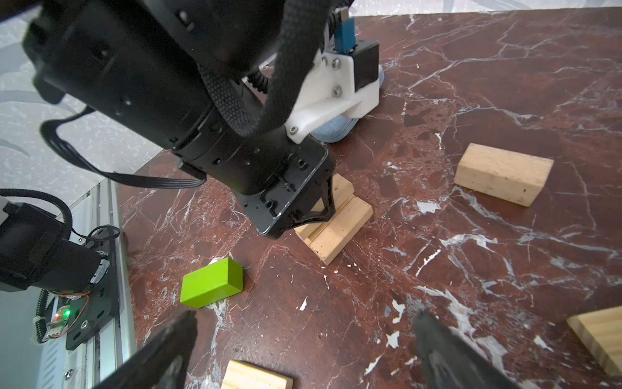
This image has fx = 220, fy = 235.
The width across the lime-green block at (212, 282) works out to 4 centimetres.
The distance between the lens and the lime-green block at (212, 282) is 24 centimetres.
